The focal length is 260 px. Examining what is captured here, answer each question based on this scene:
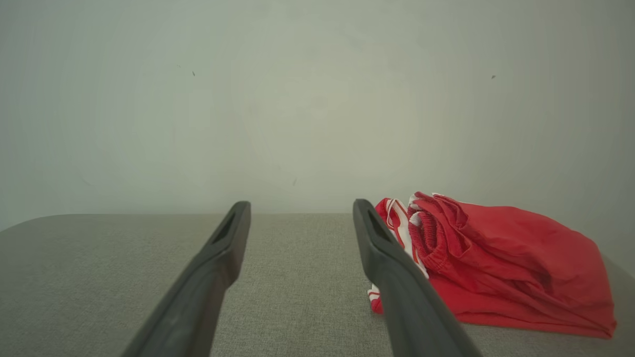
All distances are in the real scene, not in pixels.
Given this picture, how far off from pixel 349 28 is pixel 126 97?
0.437 m

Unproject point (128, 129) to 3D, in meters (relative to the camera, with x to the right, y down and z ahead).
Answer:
(-0.384, -0.100, 0.518)

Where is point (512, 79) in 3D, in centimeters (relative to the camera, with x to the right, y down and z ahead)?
(31.3, -15.9, 41.9)

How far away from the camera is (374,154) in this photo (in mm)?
490

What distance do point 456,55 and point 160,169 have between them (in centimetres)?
59.6

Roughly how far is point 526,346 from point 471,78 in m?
0.381

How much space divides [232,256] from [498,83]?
0.502 m

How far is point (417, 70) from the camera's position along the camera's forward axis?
0.429 m

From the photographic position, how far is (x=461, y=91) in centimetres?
43.5

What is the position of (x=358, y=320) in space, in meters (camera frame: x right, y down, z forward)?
(0.035, 0.121, 0.221)

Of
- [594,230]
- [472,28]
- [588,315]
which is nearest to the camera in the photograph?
[588,315]

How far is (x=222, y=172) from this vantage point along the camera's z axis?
1.750 ft

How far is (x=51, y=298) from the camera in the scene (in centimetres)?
24.3

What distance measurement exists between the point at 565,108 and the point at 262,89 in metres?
0.508

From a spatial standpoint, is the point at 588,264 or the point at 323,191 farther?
the point at 323,191

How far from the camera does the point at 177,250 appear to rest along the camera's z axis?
0.308m

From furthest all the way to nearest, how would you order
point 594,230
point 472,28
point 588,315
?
point 594,230 → point 472,28 → point 588,315

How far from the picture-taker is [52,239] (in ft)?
1.097

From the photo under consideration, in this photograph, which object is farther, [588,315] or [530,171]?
[530,171]

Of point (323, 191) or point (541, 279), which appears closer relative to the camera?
point (541, 279)

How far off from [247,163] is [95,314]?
13.34 inches

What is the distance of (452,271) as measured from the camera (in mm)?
224

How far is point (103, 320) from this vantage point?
22.1 centimetres
